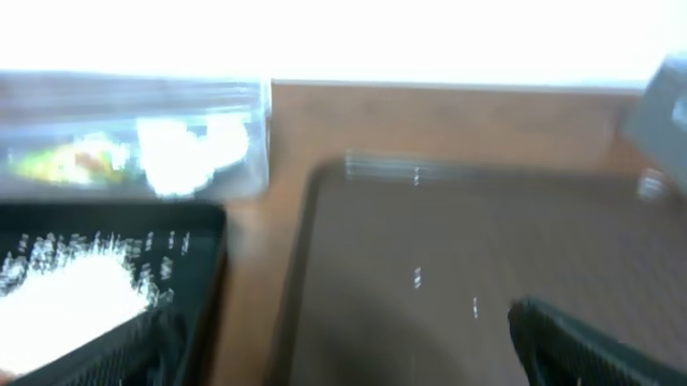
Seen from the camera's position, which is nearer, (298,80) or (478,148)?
(478,148)

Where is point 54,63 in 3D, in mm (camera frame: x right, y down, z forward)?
(-478, -213, 564)

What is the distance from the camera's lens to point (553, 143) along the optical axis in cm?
46.5

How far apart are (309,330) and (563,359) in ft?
0.67

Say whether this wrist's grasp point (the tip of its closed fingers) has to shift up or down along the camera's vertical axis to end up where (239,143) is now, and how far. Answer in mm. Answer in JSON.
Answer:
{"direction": "up", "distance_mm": 80}

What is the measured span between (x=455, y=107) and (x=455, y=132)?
7.7 cm

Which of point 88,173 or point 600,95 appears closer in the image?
point 88,173

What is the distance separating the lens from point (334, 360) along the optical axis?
0.774ft

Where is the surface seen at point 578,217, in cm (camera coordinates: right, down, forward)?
(23.8, 2.4, 35.5)

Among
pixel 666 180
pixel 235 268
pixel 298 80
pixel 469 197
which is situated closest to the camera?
pixel 235 268

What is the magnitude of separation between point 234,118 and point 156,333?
250 millimetres

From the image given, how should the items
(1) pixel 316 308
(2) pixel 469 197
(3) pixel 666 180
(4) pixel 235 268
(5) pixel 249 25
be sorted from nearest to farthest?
(1) pixel 316 308
(4) pixel 235 268
(2) pixel 469 197
(3) pixel 666 180
(5) pixel 249 25

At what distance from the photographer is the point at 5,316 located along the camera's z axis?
0.821 feet

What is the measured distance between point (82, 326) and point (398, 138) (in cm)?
37.4

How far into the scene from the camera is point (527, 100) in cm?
56.5

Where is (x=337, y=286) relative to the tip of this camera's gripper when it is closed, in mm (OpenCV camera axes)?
(-6, 41, 185)

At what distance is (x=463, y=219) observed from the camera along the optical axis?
0.34 m

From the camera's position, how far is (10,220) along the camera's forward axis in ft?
0.97

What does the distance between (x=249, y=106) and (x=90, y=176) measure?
0.18 meters

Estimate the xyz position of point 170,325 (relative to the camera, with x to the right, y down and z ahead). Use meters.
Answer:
(-0.046, 0.034, 0.089)

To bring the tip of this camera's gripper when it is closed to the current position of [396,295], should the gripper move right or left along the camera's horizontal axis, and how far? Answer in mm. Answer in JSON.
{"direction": "right", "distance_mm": 41}

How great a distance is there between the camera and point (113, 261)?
0.952 feet

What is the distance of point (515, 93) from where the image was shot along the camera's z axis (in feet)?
1.91

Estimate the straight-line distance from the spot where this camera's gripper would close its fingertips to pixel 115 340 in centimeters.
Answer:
5.3

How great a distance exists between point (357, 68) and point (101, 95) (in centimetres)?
36.6

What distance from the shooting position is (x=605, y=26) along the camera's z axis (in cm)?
54.2

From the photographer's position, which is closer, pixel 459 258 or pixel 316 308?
pixel 316 308
